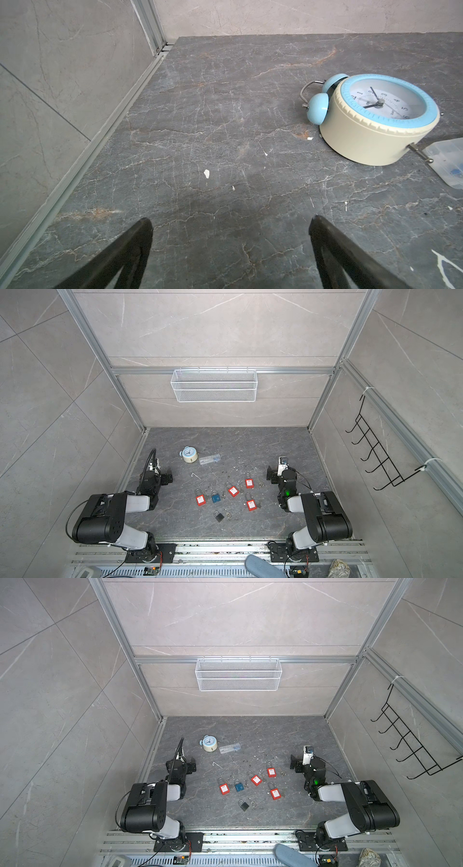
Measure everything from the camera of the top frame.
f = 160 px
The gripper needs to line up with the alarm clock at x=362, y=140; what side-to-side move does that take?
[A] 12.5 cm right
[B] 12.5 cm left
[A]
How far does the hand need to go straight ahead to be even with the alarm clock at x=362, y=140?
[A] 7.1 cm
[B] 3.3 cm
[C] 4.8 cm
[A]
